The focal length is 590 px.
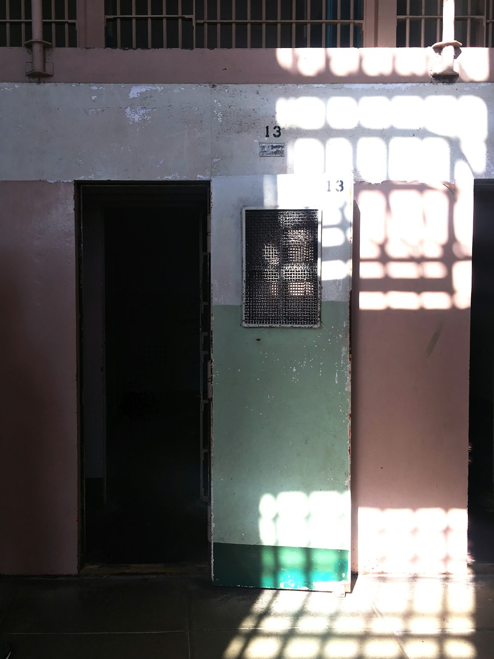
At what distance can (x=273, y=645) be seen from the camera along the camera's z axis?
10.9 ft

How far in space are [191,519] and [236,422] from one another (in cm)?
165

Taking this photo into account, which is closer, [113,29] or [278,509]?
[278,509]

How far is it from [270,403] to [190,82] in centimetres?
225

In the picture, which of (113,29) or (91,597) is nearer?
(91,597)

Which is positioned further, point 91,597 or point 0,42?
point 0,42

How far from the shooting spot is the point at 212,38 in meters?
7.02

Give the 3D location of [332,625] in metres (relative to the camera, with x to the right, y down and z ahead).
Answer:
(0.51, 1.78, 3.52)

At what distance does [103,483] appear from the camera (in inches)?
211

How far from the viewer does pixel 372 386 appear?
4121 mm

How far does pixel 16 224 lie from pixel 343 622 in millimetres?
3345

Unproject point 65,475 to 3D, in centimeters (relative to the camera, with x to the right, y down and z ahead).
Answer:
(-126, 102, 408)

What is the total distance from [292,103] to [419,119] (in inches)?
34.8

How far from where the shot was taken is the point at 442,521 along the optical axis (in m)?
4.15

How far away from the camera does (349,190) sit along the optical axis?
3852mm

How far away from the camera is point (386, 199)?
161 inches

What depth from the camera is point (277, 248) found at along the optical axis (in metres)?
3.94

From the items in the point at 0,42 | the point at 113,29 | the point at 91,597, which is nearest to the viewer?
the point at 91,597

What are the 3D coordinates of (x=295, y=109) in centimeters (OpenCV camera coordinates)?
(33, -151, 402)

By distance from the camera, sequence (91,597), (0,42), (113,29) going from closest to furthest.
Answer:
(91,597), (0,42), (113,29)

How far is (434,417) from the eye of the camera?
414 cm

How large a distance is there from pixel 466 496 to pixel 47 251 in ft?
11.1

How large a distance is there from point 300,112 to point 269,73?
342mm
